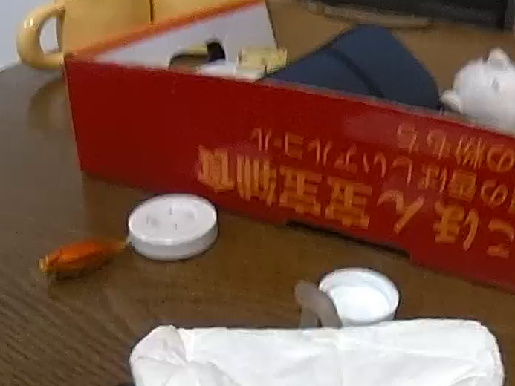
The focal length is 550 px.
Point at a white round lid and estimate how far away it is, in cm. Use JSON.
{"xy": [172, 228], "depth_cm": 23.5}
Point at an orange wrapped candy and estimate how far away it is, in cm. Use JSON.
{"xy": [76, 257], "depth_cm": 21.3}
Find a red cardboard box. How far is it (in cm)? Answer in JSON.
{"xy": [382, 202], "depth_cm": 22.4}
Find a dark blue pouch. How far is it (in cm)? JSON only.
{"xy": [360, 66], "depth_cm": 27.2}
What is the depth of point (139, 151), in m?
0.264
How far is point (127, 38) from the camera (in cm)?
29.1
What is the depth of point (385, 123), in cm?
20.3
